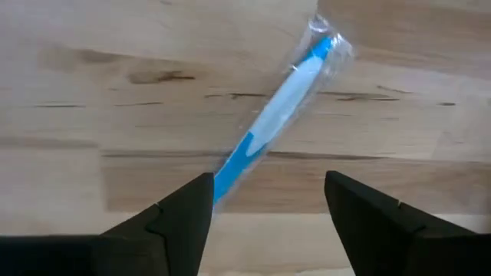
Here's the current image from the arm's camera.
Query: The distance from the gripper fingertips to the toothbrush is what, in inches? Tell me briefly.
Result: Straight-line range from the fingertips to the toothbrush: 1.5 inches.
